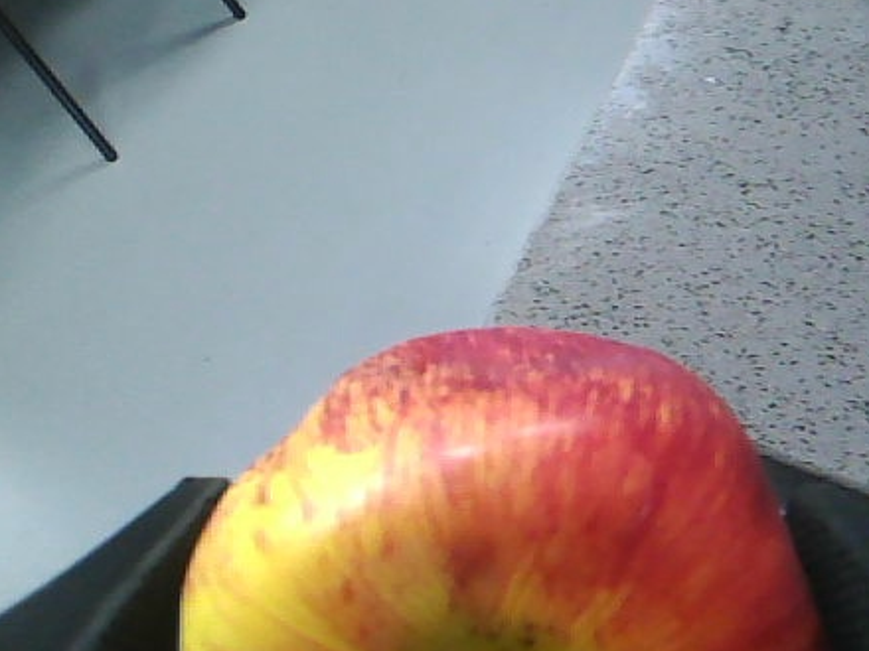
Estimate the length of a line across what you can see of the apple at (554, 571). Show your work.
True size ≈ 6.0 cm
Endpoints: (188, 571), (800, 571)
Apparent size = 800 - 188 = 612 px
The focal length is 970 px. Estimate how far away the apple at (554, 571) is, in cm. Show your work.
Distance = focal length · true size / apparent size = 970 · 6.0 / 612 = 9.5 cm
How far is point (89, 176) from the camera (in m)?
1.54
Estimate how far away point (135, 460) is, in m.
1.27
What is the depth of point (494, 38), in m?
1.63
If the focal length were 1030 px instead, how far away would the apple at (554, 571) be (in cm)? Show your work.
Distance = focal length · true size / apparent size = 1030 · 6.0 / 612 = 10.1 cm
